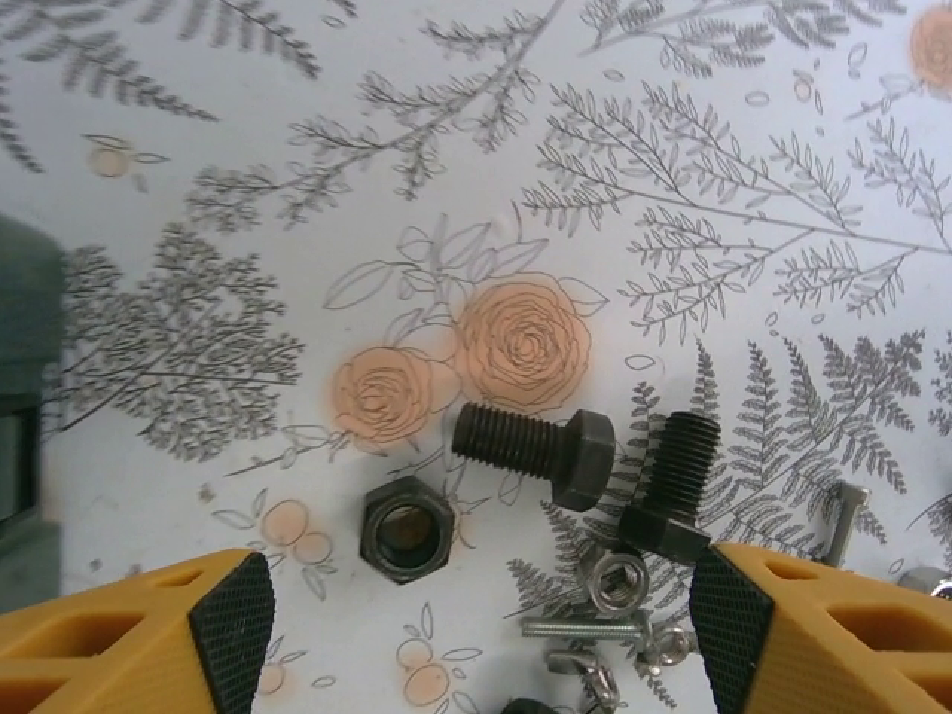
If the arm picks up objects in order from the left of the image to the right, which does it grab first, the black nut located at (406, 531) or the small silvery nut located at (613, 583)? the black nut
Suppose a bug flipped the camera feed horizontally. Would the small silvery nut located at (613, 583) then show up to the left or right of the black nut located at (406, 531)? left
If the items were numbered upward starting from the bottom of the picture, which of the black screw located at (533, 448) or the small silvery nut located at (613, 583) gets the smaller number? the small silvery nut
Sweeping a ruler's edge bottom-to-top across the picture, which object does it meet first, the black screw located at (533, 448) or the small silvery nut located at (613, 583)? the small silvery nut
